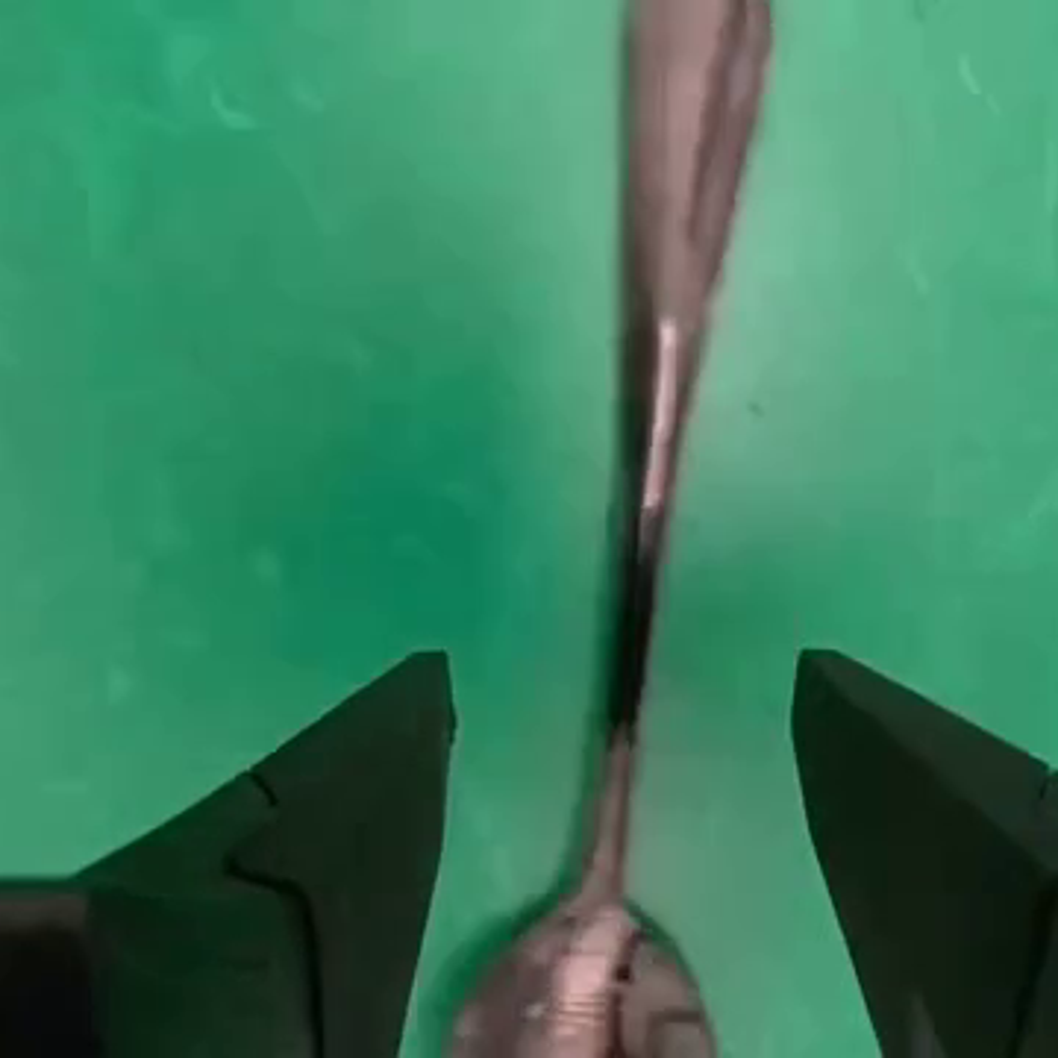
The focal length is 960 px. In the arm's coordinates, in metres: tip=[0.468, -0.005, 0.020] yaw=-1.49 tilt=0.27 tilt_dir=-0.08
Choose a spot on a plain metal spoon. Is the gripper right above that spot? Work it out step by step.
Plain metal spoon: at (645, 468)
Going straight down, the gripper lands at: (593, 659)
Offset right in the image ≈ 0.006 m
Offset up in the image ≈ 0.026 m
Image right, in the arm's axes = (cos(yaw), sin(yaw)) = (cos(-1.49), sin(-1.49)) = (0.081, -0.997)
Image up, in the arm's axes = (-sin(yaw), cos(yaw)) = (0.997, 0.081)
Move = offset right · image right + offset up · image up = 0.006 · (0.081, -0.997) + 0.026 · (0.997, 0.081) = (0.026, -0.004) m
Goal = tip + move = (0.468, -0.005) + (0.026, -0.004) = (0.494, -0.009) m
Distance to move = √(0.026² + (-0.004)²) = 0.026 m
Lined up (within 0.02 m)? 0.026 ≥ 0.02, so no
